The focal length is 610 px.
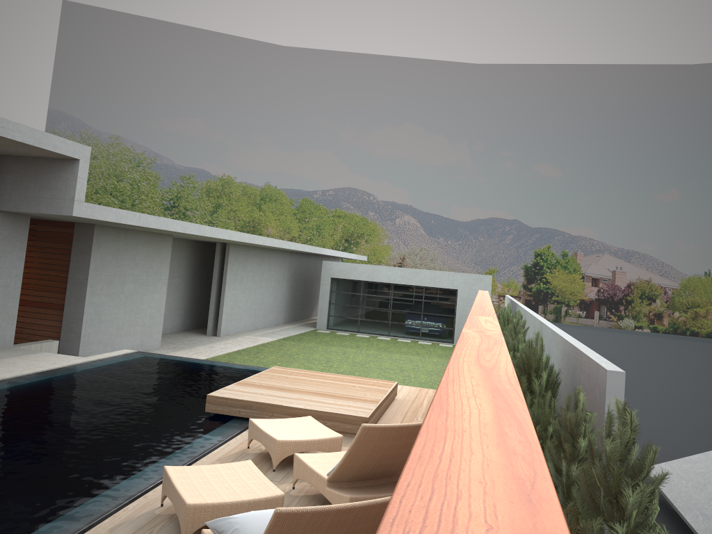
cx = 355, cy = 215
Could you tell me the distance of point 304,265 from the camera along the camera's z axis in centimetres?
2789

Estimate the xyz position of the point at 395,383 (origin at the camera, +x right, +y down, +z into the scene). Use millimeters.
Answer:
(596, 2549, 9319)

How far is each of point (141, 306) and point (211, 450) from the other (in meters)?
9.41

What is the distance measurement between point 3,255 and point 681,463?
11566 mm

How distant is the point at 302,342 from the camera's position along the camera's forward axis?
794 inches

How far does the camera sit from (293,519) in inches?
111

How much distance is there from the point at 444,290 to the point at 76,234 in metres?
14.9

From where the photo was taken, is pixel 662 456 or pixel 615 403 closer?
pixel 615 403

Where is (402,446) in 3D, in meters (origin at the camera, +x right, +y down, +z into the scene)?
(0.36, 1.77, 4.70)

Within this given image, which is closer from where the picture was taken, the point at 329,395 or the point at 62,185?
the point at 329,395

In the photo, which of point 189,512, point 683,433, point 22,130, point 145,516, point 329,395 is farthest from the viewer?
point 683,433

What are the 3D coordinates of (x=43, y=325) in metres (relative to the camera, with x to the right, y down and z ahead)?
(-6.69, 2.35, 13.15)

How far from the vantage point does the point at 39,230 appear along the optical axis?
13.4 meters

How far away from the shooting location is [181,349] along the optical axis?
16120 mm

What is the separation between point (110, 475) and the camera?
17.1ft

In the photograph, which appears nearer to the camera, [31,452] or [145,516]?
[145,516]

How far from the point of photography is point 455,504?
21.1 inches

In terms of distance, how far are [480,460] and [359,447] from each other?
4.11 m

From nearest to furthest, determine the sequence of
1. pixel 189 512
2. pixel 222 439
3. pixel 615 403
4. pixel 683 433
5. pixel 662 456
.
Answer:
pixel 615 403, pixel 189 512, pixel 222 439, pixel 662 456, pixel 683 433

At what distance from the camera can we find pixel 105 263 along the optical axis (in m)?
13.3

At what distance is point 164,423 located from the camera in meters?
6.95

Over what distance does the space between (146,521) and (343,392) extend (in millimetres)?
4147

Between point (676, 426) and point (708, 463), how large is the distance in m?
6.17
